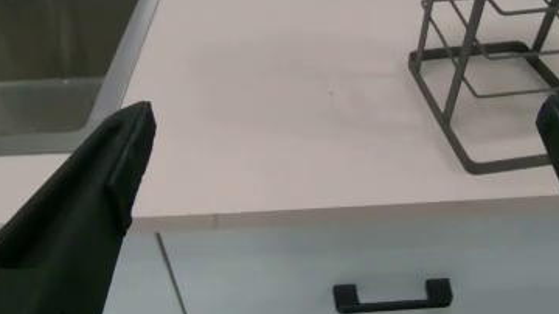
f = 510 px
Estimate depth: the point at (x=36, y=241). Maybe 8.9 centimetres.
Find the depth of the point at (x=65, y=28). About 69.5 centimetres from the camera.
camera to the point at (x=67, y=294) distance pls Roughly 8.4 centimetres.
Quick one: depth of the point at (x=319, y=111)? I'd say 45.2 centimetres.
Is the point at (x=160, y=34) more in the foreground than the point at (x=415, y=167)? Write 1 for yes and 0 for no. 0
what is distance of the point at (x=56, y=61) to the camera Looks like 71.8 centimetres.
